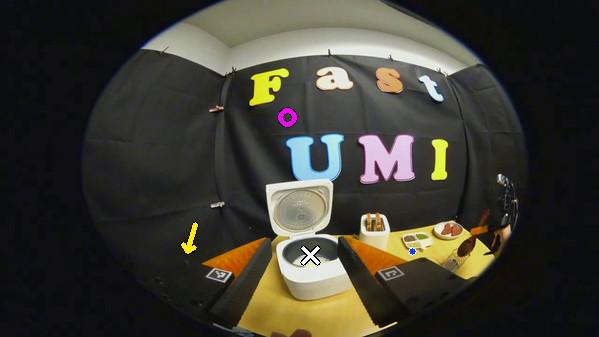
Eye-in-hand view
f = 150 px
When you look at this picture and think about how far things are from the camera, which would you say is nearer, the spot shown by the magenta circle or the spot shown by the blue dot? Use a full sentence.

Looking at the spot shown by the magenta circle and the spot shown by the blue dot, what sits nearer the lens is the spot shown by the blue dot.

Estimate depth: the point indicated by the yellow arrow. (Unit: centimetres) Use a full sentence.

Seen from the camera, the point indicated by the yellow arrow lies at a depth of 54.7 cm.

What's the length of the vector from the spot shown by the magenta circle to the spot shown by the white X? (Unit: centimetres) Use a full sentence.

The spot shown by the white X lies at a distance from the spot shown by the magenta circle of about 83.8 cm.

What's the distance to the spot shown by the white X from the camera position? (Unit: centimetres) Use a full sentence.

The spot shown by the white X sits 52.2 cm from the camera.

